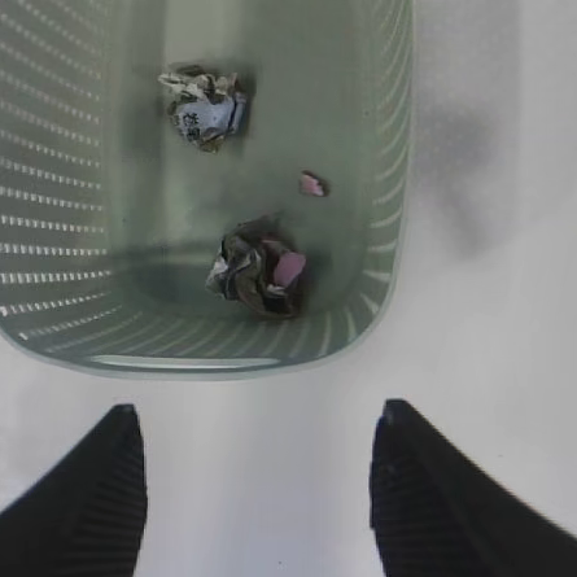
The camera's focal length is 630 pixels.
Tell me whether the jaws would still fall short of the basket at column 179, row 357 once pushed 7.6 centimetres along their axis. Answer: Yes.
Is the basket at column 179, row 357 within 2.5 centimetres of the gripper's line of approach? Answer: No.
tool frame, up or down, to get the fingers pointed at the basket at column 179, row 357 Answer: Down.
